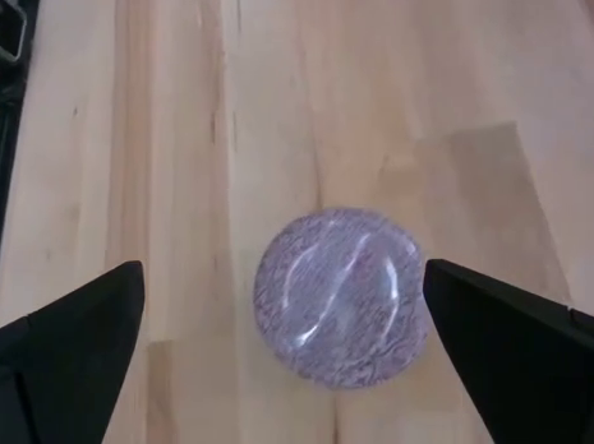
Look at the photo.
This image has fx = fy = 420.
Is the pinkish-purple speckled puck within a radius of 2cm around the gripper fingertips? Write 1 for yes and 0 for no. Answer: 0
